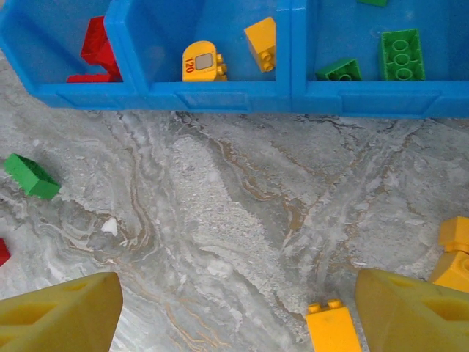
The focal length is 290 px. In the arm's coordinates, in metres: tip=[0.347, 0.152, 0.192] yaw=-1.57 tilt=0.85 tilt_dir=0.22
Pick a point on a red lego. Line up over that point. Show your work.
Red lego: at (5, 256)
Going straight down, the gripper lands at: (288, 287)
Gap right in the picture ~ -0.321 m
Gap up in the picture ~ 0.040 m
Picture right, in the arm's axes = (cos(yaw), sin(yaw)) = (cos(-1.57), sin(-1.57)) = (0.001, -1.000)
Picture up, in the arm's axes = (-sin(yaw), cos(yaw)) = (1.000, 0.001)
Move = gap right * picture right + gap up * picture up = -0.321 * (0.001, -1.000) + 0.040 * (1.000, 0.001) = (0.040, 0.321) m
Target = tip + move = (0.347, 0.152) + (0.040, 0.321) = (0.387, 0.473) m
Distance to move = sqrt(0.040**2 + 0.321**2) = 0.323 m
Already lined up (within 0.02 m)? 0.323 >= 0.02, so no
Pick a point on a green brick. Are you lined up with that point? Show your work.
Green brick: at (344, 70)
Going straight down, the gripper lands at: (288, 287)
Gap right in the picture ~ 0.075 m
Gap up in the picture ~ 0.194 m
Picture right, in the arm's axes = (cos(yaw), sin(yaw)) = (cos(-1.57), sin(-1.57)) = (0.001, -1.000)
Picture up, in the arm's axes = (-sin(yaw), cos(yaw)) = (1.000, 0.001)
Move = gap right * picture right + gap up * picture up = 0.075 * (0.001, -1.000) + 0.194 * (1.000, 0.001) = (0.194, -0.075) m
Target = tip + move = (0.347, 0.152) + (0.194, -0.075) = (0.541, 0.077) m
Distance to move = sqrt(0.194**2 + (-0.075)**2) = 0.208 m
Lined up (within 0.02 m)? 0.208 >= 0.02, so no
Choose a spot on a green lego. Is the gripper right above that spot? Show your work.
Green lego: at (37, 183)
Going straight down, the gripper lands at: (288, 287)
Gap right in the picture ~ -0.266 m
Gap up in the picture ~ 0.114 m
Picture right, in the arm's axes = (cos(yaw), sin(yaw)) = (cos(-1.57), sin(-1.57)) = (0.001, -1.000)
Picture up, in the arm's axes = (-sin(yaw), cos(yaw)) = (1.000, 0.001)
Move = gap right * picture right + gap up * picture up = -0.266 * (0.001, -1.000) + 0.114 * (1.000, 0.001) = (0.114, 0.266) m
Target = tip + move = (0.347, 0.152) + (0.114, 0.266) = (0.461, 0.418) m
Distance to move = sqrt(0.114**2 + 0.266**2) = 0.289 m
Lined up (within 0.02 m)? 0.289 >= 0.02, so no
